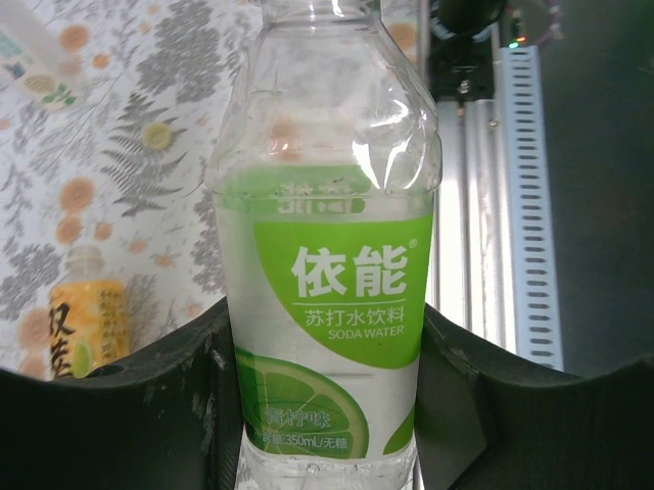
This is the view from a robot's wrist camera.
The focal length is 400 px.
Measured from the camera, the spot at (208,294) is 401 millimetres away.
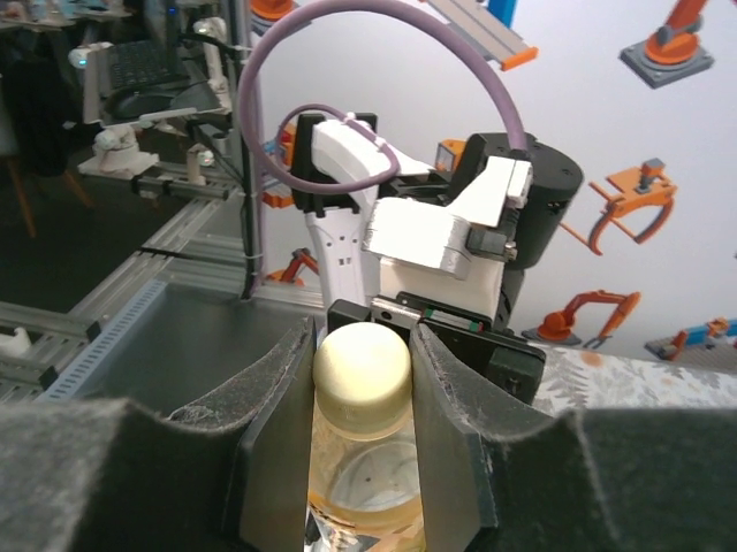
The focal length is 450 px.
Measured from the camera, the spot at (27,109) is 2305 millimetres away.
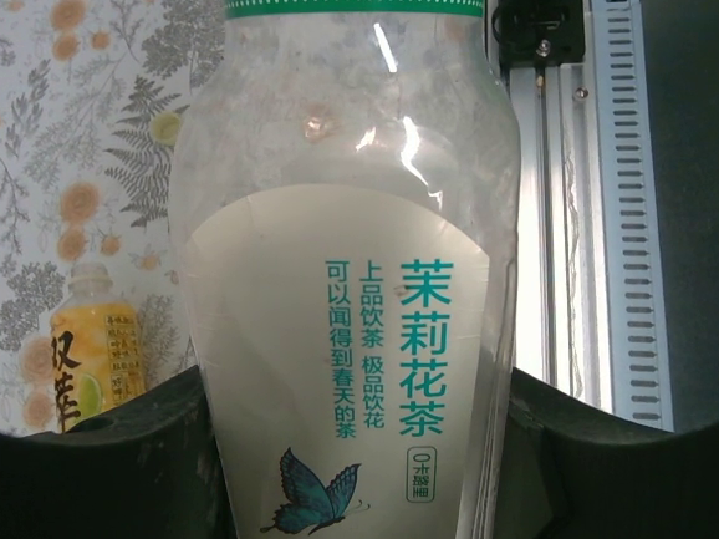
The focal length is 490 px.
Measured from the camera, the spot at (295,366) is 71 millimetres away.
